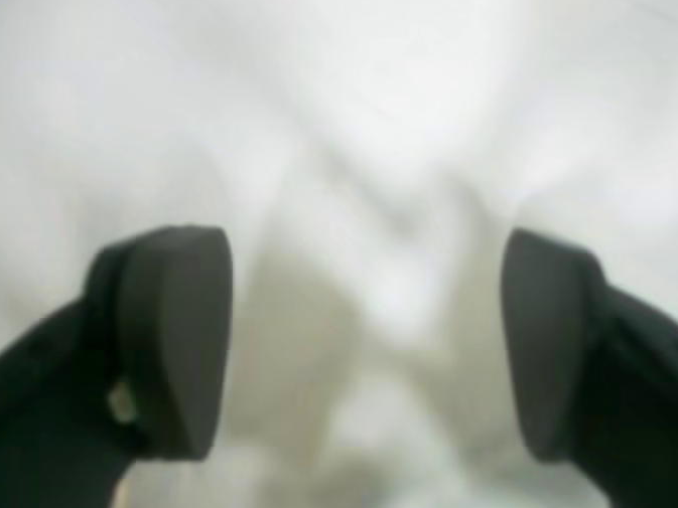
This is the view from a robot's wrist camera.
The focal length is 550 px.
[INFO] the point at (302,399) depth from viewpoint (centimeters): 16.3
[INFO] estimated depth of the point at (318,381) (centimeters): 16.2
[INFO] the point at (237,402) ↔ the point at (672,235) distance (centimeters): 13.1
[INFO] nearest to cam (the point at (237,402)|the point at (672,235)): point at (672,235)
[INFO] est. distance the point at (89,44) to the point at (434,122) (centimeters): 14.4
